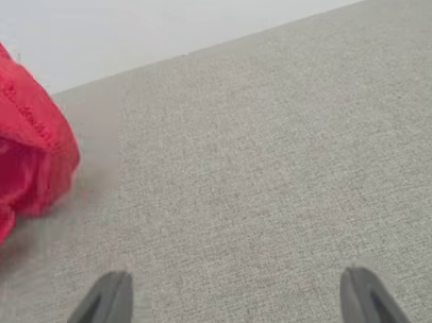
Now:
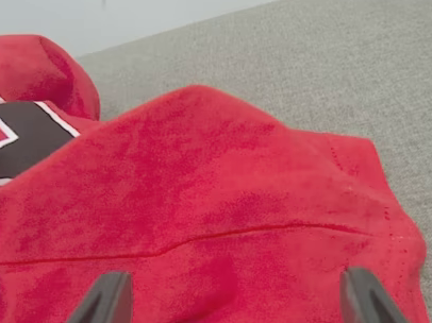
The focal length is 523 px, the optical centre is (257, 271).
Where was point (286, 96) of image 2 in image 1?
[166, 138]
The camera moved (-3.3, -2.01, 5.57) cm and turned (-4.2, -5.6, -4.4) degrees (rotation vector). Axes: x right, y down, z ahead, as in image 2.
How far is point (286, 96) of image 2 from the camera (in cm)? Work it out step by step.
In image 1: (166, 138)
Lens distortion: small
Without the rotation = (166, 138) rotated by (4.2, 5.6, 4.4) degrees = (229, 93)
Disparity in x = 229 − 286 = -57 px
Pixels from centre = 229 − 257 = -28 px
Depth = (focal length × move right − pixels from centre × move ahead) / disparity = (523 × (-3.3) − (-28) × 5.57) / (-57) = (-1725.9 − (-155.96)) / (-57) = -1569.94 / (-57) = 27.5 cm
